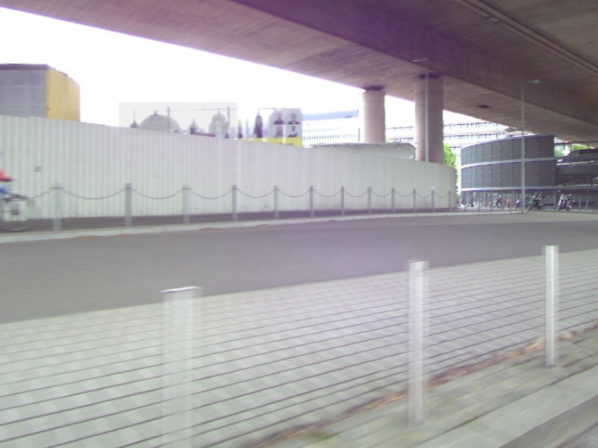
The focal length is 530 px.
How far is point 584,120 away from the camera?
54.9m

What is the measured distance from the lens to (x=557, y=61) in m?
41.9

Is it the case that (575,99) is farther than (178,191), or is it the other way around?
(575,99)

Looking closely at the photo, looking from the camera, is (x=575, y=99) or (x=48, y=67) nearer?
(x=48, y=67)

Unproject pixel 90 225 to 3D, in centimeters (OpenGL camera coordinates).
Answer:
(-475, -3, -1207)

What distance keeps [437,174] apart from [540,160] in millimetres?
24590

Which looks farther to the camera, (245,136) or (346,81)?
(346,81)

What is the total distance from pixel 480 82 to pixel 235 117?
23.4 metres

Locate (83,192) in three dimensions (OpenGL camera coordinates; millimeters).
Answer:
(-5806, 837, -14210)

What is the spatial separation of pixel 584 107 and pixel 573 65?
11445mm

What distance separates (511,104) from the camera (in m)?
46.7

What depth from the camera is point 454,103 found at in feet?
151

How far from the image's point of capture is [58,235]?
9951mm

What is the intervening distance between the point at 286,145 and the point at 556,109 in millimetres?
38424

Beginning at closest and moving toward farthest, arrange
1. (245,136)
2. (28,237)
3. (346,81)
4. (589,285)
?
1. (589,285)
2. (28,237)
3. (245,136)
4. (346,81)

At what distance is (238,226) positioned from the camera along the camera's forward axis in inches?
517

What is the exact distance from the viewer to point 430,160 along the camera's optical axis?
96.4 feet

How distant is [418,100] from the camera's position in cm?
3540

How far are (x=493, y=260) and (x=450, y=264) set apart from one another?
3.58 ft

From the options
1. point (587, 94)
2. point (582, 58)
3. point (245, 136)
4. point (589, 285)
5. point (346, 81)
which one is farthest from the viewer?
point (587, 94)

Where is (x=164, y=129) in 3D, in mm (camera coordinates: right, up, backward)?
(-4885, 3281, -18986)

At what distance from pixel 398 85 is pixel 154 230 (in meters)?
31.7

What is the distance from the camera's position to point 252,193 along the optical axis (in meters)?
19.0
